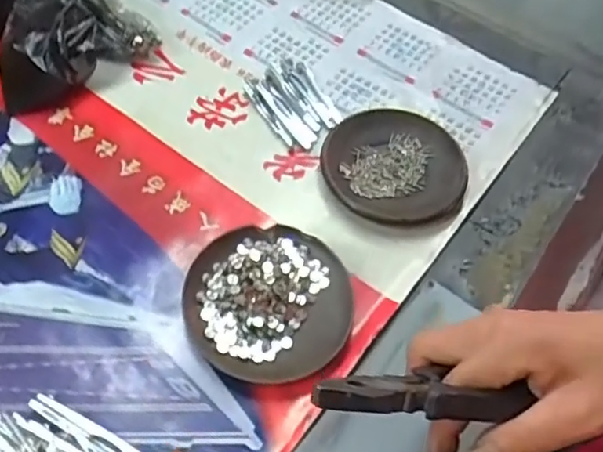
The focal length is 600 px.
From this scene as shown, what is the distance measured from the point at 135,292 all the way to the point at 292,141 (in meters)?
0.183

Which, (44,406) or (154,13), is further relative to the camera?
(154,13)

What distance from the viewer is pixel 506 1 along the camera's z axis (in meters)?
0.684

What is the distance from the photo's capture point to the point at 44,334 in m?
0.403

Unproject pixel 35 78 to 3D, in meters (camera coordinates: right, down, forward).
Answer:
(-0.224, -0.124, 0.491)

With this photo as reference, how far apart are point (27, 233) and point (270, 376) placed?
0.701ft

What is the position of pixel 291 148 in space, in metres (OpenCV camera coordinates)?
(-0.009, -0.066, 0.504)

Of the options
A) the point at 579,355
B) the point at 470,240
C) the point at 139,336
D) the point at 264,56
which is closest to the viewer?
the point at 579,355

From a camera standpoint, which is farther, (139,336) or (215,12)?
(215,12)

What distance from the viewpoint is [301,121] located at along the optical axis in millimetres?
518

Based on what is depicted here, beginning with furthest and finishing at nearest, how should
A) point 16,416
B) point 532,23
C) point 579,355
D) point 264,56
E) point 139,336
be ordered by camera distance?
point 532,23 → point 264,56 → point 139,336 → point 16,416 → point 579,355

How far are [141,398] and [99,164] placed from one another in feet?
0.653

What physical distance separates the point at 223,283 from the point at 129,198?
11.3 cm

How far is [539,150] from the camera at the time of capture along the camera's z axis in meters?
0.515

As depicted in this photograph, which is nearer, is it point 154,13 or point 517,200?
point 517,200

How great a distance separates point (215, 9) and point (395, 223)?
307mm

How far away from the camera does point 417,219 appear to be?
0.460m

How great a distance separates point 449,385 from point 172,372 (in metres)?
0.185

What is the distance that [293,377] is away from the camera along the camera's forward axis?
1.286 feet

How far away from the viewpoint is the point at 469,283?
452 millimetres

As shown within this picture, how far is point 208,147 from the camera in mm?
503

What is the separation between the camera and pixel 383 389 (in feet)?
0.928

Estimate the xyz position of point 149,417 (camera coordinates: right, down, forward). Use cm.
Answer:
(-9.8, 12.3, 38.0)
